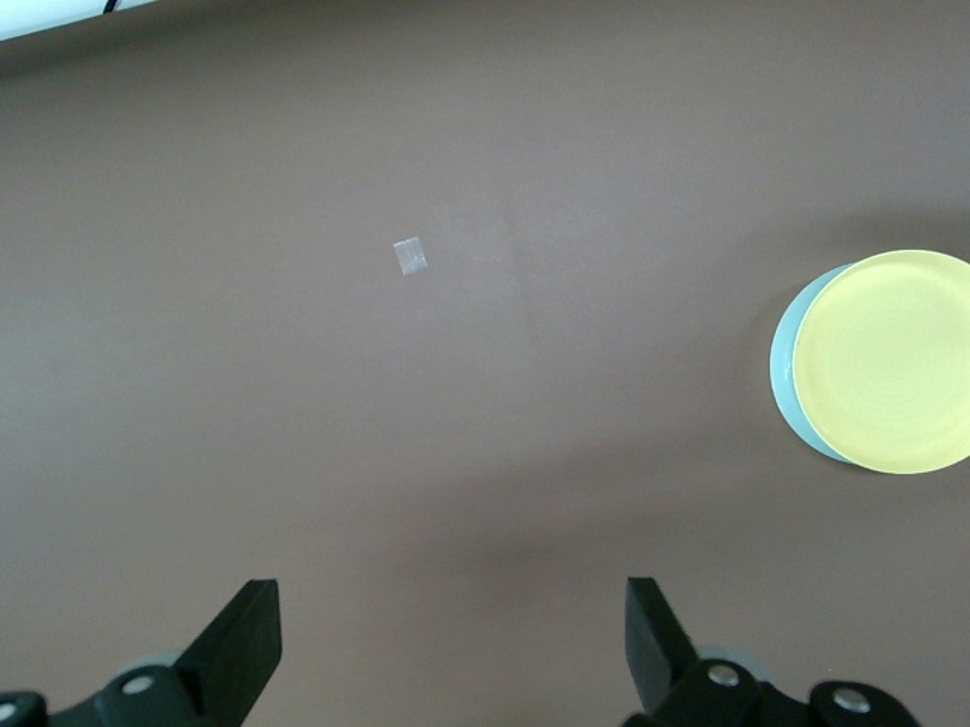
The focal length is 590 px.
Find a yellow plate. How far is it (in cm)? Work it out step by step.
Pixel: (890, 361)
Edges: (881, 255), (881, 470)
Apparent size = 470 - 255 = 215 px
Actual size ≈ 18.4 cm
Distance from the camera = focal length * actual size / apparent size = 590 * 18.4 / 215 = 50.5 cm
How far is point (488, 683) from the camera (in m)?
0.553
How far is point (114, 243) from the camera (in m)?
0.547
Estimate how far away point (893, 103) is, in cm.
49.8
